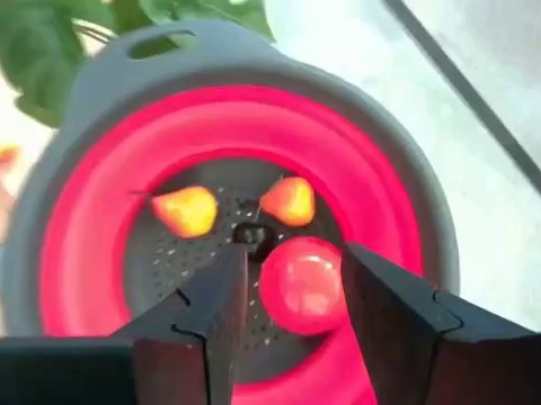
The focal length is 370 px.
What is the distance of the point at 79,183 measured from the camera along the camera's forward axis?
171 mm

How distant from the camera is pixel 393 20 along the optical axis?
1.56 meters

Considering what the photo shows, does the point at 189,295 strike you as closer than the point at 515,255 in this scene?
Yes

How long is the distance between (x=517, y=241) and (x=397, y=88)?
0.75 meters

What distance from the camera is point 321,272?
0.20 meters

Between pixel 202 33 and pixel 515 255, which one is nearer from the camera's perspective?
pixel 202 33

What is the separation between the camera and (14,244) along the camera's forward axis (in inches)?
5.74

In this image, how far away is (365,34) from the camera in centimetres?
152.8

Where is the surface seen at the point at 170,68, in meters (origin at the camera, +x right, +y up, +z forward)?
(-0.047, 0.064, 0.173)

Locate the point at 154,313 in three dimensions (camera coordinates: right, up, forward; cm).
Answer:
(-2.1, -2.0, 6.6)

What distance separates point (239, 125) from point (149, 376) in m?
0.18

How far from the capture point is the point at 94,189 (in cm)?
18.1

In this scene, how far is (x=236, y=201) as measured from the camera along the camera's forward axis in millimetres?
241

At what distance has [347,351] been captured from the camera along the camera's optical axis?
0.651 ft

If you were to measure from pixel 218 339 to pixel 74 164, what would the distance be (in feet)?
0.43

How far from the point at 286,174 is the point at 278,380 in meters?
0.12

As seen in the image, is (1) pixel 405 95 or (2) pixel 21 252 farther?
(1) pixel 405 95
